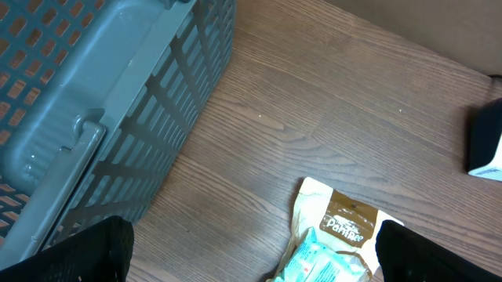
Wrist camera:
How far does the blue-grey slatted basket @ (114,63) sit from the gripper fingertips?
429 millimetres

